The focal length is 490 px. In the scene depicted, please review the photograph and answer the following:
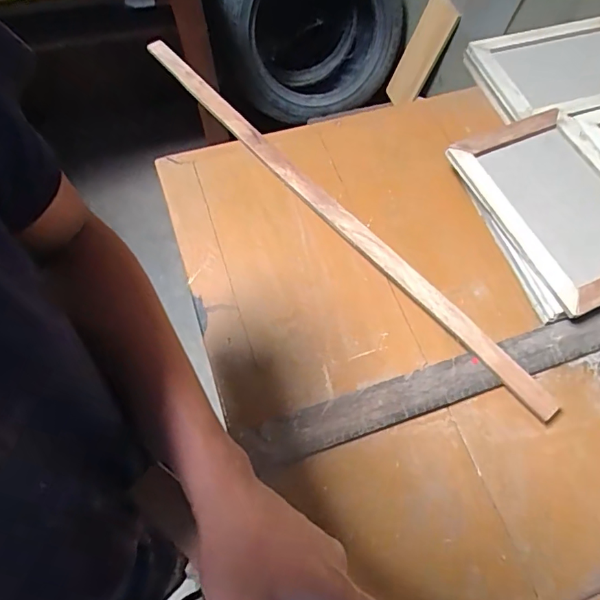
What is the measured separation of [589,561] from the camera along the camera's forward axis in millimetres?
490

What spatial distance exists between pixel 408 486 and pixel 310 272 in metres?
0.290

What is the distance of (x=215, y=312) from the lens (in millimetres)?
630

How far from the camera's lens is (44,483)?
259 mm

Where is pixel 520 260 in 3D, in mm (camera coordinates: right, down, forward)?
(290, -52, 613)

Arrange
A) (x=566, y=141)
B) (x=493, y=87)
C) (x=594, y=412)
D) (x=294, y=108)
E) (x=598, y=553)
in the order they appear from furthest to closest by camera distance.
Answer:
(x=294, y=108) > (x=493, y=87) > (x=566, y=141) > (x=594, y=412) > (x=598, y=553)

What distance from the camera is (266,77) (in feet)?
4.937

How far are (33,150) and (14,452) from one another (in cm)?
16.9

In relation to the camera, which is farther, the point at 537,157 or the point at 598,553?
the point at 537,157

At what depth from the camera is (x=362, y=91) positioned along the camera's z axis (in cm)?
171.7

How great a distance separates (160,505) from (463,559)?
330mm

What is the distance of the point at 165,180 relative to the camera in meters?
0.718

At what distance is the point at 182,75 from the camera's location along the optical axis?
0.818 meters

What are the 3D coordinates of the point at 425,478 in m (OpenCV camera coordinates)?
(0.141, 0.199, 0.537)

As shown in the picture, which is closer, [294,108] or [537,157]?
[537,157]

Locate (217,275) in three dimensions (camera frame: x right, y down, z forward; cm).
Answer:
(-10.6, -3.3, 64.9)

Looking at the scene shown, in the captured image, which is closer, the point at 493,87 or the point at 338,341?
the point at 338,341

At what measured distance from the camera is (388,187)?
719 mm

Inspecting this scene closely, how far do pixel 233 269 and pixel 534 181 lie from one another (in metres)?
0.441

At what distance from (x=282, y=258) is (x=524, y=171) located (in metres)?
0.373

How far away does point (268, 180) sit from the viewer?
2.349 feet

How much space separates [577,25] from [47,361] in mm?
996

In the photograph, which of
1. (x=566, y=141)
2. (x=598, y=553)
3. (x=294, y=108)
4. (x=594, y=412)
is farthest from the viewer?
(x=294, y=108)
